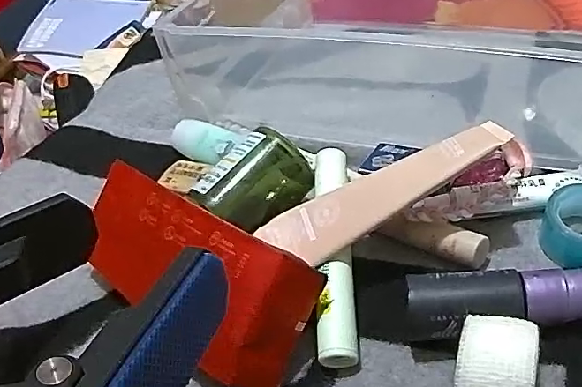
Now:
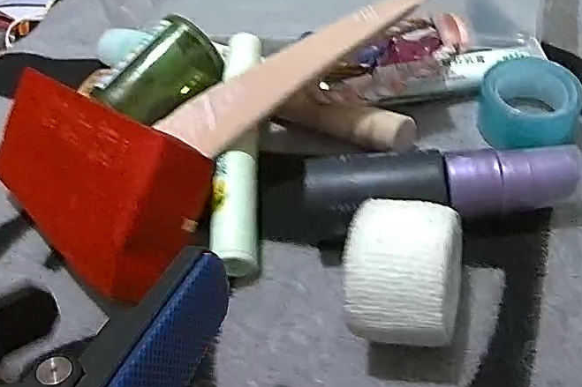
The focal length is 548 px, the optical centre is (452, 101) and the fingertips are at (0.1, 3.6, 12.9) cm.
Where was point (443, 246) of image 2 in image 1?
[533, 355]
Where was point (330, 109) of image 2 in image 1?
[417, 226]
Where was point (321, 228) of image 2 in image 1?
[418, 333]
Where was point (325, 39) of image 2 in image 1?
[415, 167]
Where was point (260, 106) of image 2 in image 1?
[359, 225]
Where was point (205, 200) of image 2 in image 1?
[314, 305]
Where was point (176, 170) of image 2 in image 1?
[291, 281]
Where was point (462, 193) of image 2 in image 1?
[536, 306]
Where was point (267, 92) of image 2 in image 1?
[365, 213]
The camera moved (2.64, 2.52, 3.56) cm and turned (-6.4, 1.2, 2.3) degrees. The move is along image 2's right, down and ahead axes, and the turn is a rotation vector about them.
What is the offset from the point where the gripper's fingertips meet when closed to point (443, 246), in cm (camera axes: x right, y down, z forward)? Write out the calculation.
In image 1: (533, 355)
Lens distortion: too large to triangulate
Estimated depth ~ 12.8 cm
Right of the camera = (x - centre x) * depth / focal length = (443 - 452) * 12.8 / 548 = -0.2 cm
Down from the camera = (y - centre y) * depth / focal length = (246 - 101) * 12.8 / 548 = 3.4 cm
Offset = (right, down, depth) - fingertips = (-0.2, 3.4, 12.8) - (0.1, 3.6, 12.9) = (-0.3, -0.2, -0.1) cm
If I closed now, would that point be between the fingertips? yes
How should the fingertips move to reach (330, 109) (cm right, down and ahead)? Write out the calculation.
In image 1: (417, 226)
Lens distortion: small
Without the rotation = (417, 226) rotated by (6.4, -1.2, -2.3) degrees = (410, 165)
Parallax in x = 410 - 330 = 80 px
Pixels from centre = 410 - 452 = -42 px
Depth = (focal length * move right - pixels from centre * move ahead) / parallax = (548 * 2.64 - (-42) * 3.56) / 80 = (1446.72 - (-149.52)) / 80 = 1596.24 / 80 = 20.0 cm
Right of the camera = (x - centre x) * depth / focal length = (330 - 452) * 20.0 / 548 = -4.5 cm
Down from the camera = (y - centre y) * depth / focal length = (109 - 101) * 20.0 / 548 = 0.3 cm
Offset = (right, down, depth) - fingertips = (-4.5, 0.3, 20.0) - (0.1, 3.6, 12.9) = (-4.6, -3.3, 7.1) cm
If I closed now, would that point be between the fingertips? no
